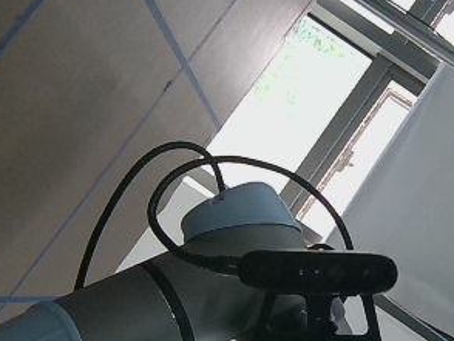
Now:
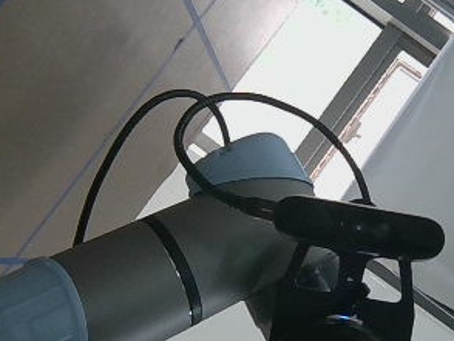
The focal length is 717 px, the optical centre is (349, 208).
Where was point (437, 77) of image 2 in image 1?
[425, 109]
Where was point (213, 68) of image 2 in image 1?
[203, 107]
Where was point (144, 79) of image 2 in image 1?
[134, 121]
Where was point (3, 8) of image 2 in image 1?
out of view
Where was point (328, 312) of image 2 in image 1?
out of view
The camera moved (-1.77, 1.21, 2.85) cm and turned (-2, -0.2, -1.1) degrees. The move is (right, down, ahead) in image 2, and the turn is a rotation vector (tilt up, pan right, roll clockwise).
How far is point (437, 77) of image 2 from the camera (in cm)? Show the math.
Match in image 1: (425, 109)
Lens distortion: small
With the camera's turn undone = (425, 109) rotated by (2, 0.2, 1.1) degrees = (430, 85)
Parallax in y = 85 − 77 = 8 px, too small to triangulate
Depth ≈ 263.3 cm
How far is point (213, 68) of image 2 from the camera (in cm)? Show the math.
Match in image 1: (203, 107)
Lens distortion: small
With the camera's turn undone = (203, 107) rotated by (2, 0.2, 1.1) degrees = (207, 79)
Parallax in y = 79 − 68 = 11 px
Pixels from centre = 79 − 208 = -129 px
Depth = (focal length × move down − pixels from centre × move ahead) / parallax = (717 × 1.21 − (-129) × 2.85) / 11 = (867.57 − (-367.65)) / 11 = 1235.22 / 11 = 112.3 cm
